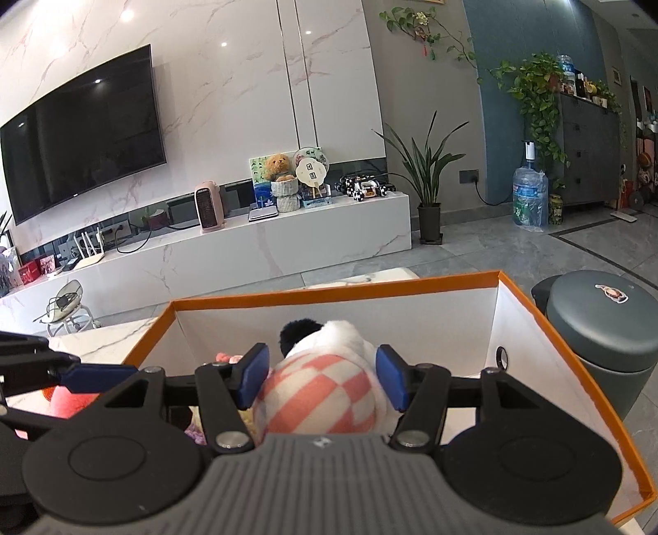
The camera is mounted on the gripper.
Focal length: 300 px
| point (187,287) z distance from camera | 4.8ft |
| depth reading for point (146,348) | 0.7ft |
| depth at point (404,257) | 5.1ft |
| real distance point (187,287) to point (341,22) | 5.5ft |
| point (85,376) compared to point (372,82), nearer | point (85,376) |
